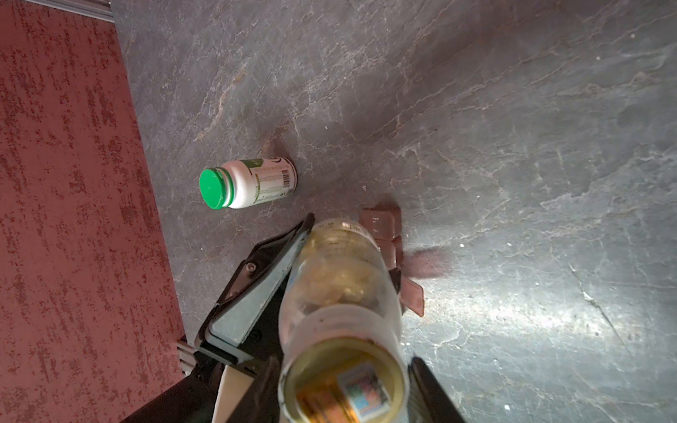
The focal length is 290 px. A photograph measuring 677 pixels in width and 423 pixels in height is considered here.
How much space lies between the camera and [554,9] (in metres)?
0.20

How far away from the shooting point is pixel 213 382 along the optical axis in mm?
223

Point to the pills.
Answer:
[335,273]

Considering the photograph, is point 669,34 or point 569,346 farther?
point 569,346

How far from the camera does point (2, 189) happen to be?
20.33 inches

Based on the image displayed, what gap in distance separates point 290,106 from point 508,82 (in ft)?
0.78

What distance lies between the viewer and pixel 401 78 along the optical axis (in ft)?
0.91

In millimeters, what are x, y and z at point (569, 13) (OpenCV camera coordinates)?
(158, -127, 199)

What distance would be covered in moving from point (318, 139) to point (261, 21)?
16.2cm

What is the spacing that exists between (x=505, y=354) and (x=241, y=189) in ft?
0.97

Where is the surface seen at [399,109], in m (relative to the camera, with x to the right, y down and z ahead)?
(0.059, -0.092, 0.283)

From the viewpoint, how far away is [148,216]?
693 millimetres

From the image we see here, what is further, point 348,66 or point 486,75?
point 348,66

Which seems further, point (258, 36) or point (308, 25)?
point (258, 36)

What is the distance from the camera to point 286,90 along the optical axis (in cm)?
36.3

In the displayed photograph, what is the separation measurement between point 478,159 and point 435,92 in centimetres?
6.7

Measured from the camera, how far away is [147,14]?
526mm

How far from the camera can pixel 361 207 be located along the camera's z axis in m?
0.33
